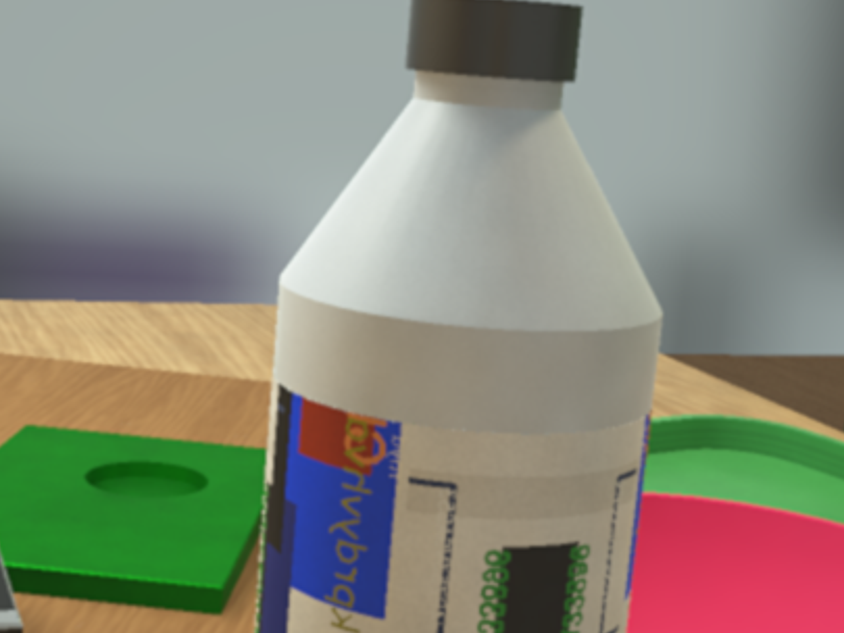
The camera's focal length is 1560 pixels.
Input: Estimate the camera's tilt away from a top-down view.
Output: around 80°
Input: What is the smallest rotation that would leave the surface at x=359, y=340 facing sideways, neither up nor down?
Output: around 0°
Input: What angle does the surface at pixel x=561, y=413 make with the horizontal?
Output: around 90°
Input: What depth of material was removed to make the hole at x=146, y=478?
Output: around 0.6 centimetres
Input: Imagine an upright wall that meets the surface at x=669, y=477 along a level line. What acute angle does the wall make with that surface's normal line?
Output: around 0°
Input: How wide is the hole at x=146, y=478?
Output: around 4.2 centimetres
